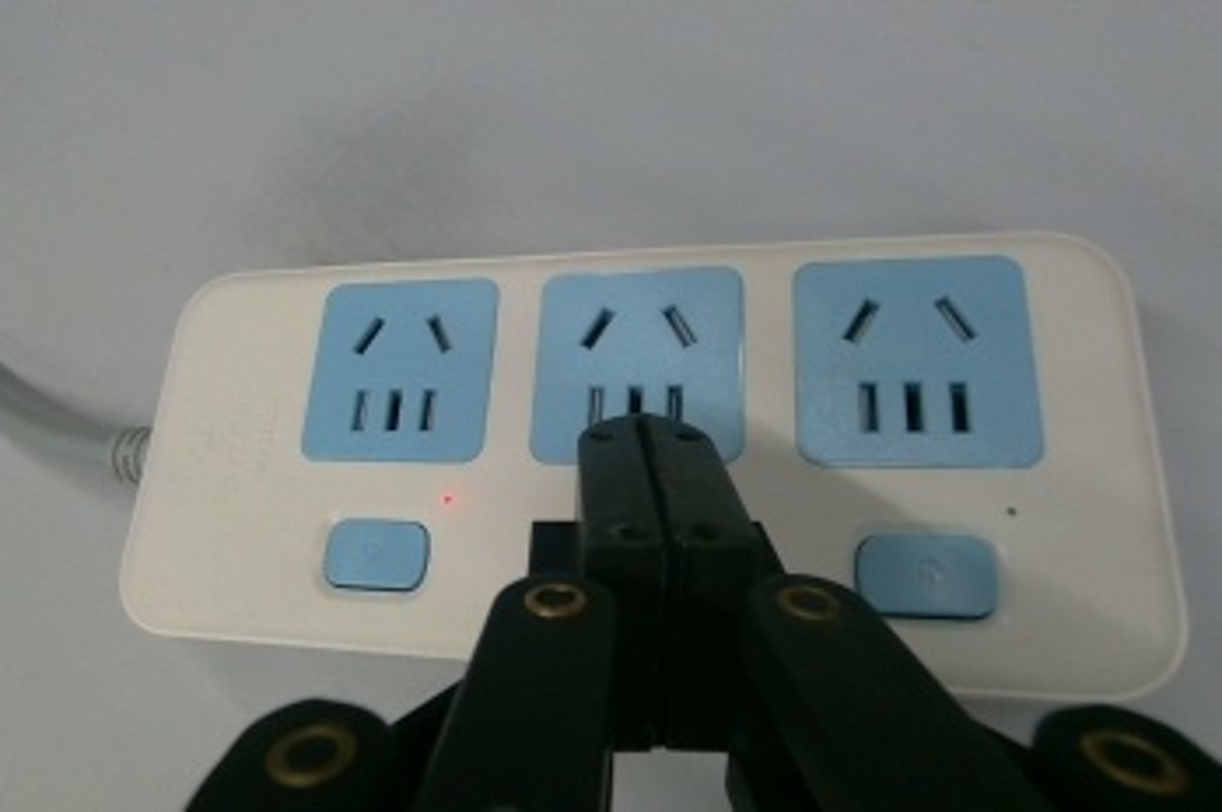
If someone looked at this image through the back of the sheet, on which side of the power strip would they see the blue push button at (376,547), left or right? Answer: right
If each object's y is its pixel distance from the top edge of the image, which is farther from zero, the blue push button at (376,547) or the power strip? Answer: the blue push button
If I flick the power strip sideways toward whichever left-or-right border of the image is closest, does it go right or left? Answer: right
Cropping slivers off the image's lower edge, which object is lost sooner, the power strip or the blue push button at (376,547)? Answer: the blue push button
